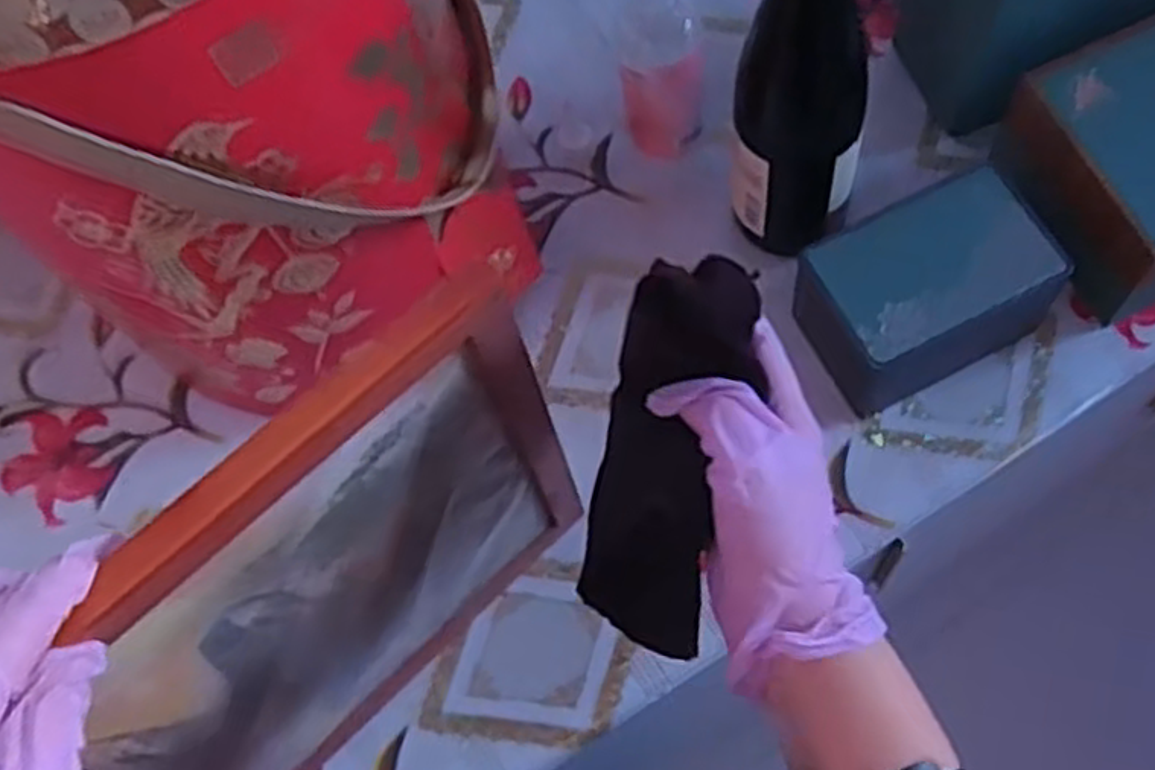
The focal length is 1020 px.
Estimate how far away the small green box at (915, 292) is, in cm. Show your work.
Endpoints: (813, 350), (1042, 228)
Real size ≈ 16.9 cm
Apparent size = √((1042 - 813)² + (350 - 228)²) = 259 px
Distance = focal length · real size / apparent size = 1020 · 16.9 / 259 = 66.6 cm
